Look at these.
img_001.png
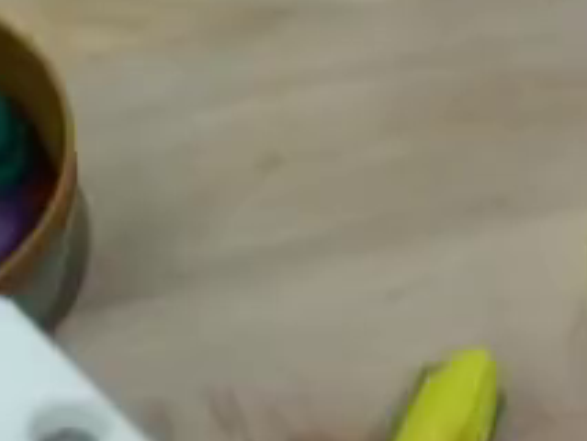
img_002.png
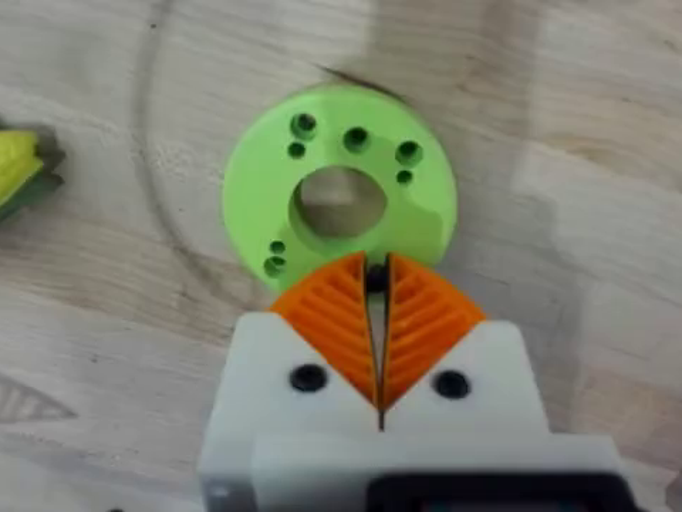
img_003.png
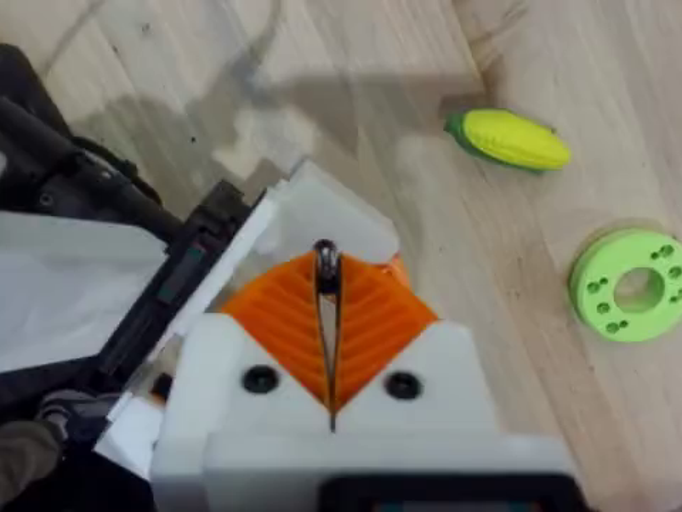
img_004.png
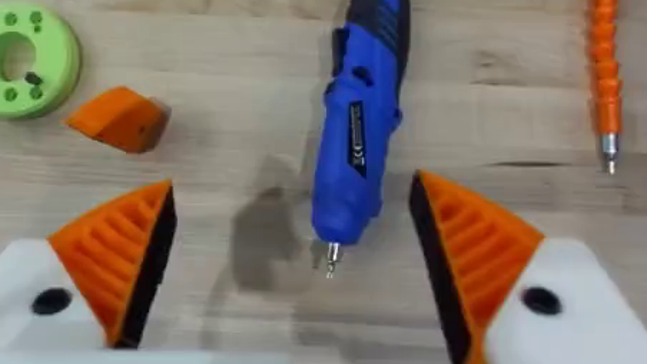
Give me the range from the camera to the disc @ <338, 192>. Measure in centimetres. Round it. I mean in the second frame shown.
21

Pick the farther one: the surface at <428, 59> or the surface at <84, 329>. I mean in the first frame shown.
surface at <428, 59>

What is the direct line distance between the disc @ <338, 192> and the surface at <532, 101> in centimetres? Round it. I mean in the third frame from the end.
8

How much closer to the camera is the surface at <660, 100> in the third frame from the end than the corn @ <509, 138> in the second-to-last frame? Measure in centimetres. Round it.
17

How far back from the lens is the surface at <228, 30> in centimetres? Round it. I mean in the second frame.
19

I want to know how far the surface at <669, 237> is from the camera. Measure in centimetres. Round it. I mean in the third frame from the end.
21

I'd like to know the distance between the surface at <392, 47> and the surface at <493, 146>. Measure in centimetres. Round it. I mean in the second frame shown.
5

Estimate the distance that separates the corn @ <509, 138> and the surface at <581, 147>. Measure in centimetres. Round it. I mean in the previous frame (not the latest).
7

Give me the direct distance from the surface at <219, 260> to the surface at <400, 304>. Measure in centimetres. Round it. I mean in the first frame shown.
9

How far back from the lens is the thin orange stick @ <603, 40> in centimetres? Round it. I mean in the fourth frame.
40

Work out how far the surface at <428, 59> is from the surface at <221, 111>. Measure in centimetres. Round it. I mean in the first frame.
12

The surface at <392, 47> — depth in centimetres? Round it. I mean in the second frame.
19

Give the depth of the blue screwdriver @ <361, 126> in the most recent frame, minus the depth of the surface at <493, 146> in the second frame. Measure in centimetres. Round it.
15

